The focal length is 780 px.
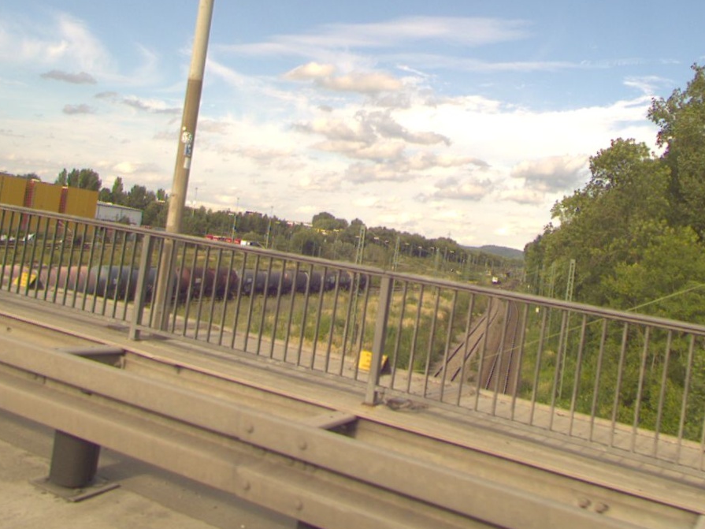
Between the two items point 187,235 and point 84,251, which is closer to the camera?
point 187,235

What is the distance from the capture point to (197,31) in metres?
7.24

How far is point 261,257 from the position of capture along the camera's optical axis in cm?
646

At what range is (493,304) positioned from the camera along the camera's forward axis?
546cm

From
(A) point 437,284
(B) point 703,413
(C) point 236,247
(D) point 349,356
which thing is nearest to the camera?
(A) point 437,284

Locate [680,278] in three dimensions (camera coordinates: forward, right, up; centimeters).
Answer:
(4767, 2043, -85)

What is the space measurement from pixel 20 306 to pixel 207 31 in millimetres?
3437

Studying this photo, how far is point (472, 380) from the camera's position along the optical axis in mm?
67079

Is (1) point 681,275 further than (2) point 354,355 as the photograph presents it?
No

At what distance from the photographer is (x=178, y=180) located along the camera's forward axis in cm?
734

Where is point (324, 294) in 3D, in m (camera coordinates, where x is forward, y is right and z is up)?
(6.16, -0.21, -0.22)

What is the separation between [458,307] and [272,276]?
5.50 feet

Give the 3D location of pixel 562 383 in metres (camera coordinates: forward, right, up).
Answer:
(69.21, 18.64, -10.12)

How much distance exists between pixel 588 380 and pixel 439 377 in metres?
12.9

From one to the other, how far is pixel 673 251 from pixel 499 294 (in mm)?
51649

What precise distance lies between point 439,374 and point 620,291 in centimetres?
1774

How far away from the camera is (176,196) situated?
24.1 ft

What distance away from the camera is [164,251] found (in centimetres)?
717

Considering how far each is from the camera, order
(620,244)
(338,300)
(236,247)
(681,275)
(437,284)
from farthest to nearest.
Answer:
1. (620,244)
2. (681,275)
3. (236,247)
4. (338,300)
5. (437,284)

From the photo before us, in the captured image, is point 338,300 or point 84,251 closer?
point 338,300

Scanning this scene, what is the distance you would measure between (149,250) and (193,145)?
1.04 metres

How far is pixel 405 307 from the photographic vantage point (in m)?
5.73

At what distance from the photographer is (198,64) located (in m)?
7.34
